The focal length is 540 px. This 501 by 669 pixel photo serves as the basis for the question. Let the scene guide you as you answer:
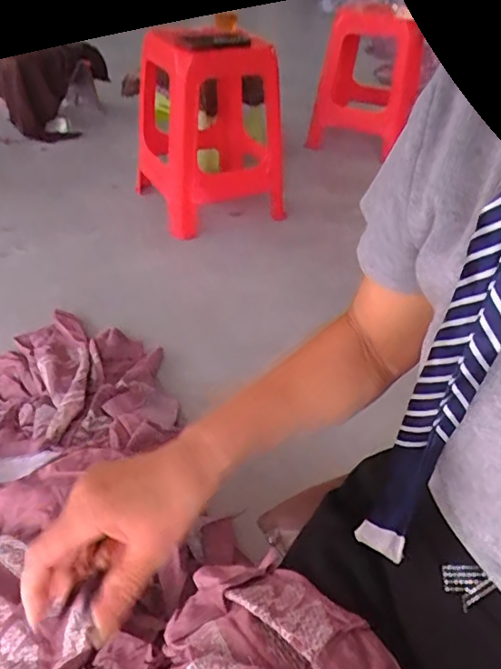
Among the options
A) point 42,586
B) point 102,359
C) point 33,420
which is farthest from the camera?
point 102,359

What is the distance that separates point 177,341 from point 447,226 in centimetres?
93.3

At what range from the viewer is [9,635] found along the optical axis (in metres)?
0.465

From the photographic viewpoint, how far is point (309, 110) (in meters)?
1.817

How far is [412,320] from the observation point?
40.0 cm

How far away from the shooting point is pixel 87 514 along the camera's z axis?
29.8 cm

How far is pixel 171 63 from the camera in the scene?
119.1 cm

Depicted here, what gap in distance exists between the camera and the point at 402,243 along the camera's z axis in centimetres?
30.2

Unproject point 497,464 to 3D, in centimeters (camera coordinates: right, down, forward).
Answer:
(12.0, 6.3, 26.1)

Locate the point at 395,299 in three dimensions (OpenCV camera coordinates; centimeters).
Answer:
(10.3, -2.5, 38.3)

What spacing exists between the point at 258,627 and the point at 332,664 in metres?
0.058

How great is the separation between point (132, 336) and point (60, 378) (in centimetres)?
20.7

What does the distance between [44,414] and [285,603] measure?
56.2cm

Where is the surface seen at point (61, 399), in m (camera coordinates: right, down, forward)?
(-0.289, 0.099, 0.819)

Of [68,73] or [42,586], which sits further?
[68,73]

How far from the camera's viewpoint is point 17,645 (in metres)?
0.462

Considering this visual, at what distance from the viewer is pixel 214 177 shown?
1.378 meters

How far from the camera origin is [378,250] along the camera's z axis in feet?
1.075

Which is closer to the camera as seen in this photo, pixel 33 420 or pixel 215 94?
pixel 33 420

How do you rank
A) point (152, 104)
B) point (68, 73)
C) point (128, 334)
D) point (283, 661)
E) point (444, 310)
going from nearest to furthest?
point (444, 310)
point (283, 661)
point (128, 334)
point (152, 104)
point (68, 73)

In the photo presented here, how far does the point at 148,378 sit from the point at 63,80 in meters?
1.522

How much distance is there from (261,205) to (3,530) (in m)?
1.221

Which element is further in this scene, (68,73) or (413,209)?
(68,73)
